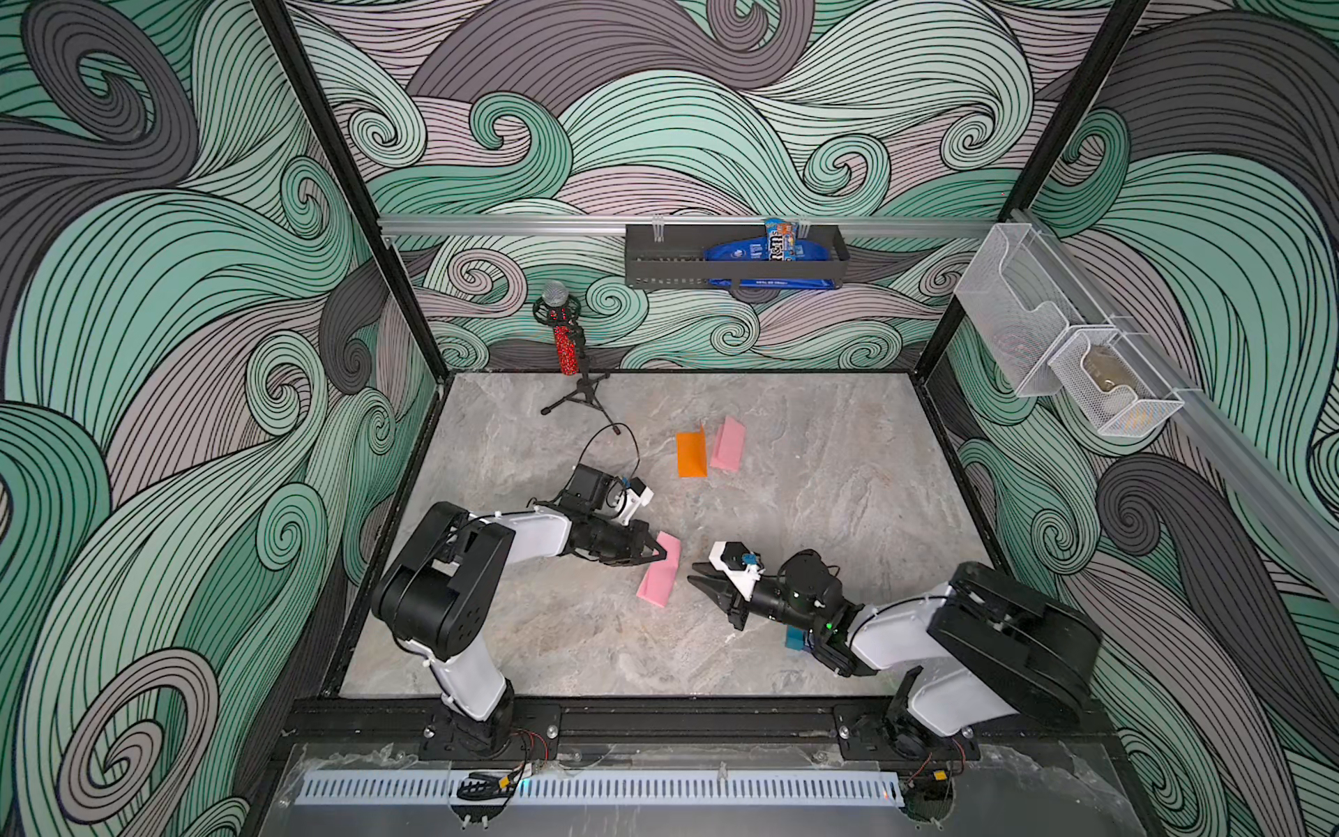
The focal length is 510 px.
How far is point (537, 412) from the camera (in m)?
1.157
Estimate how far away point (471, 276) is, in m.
1.083
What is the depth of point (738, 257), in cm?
94.2
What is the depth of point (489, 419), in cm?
114.8
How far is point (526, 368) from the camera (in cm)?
127.9
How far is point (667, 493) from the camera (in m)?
1.022
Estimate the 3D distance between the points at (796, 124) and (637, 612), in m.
0.866
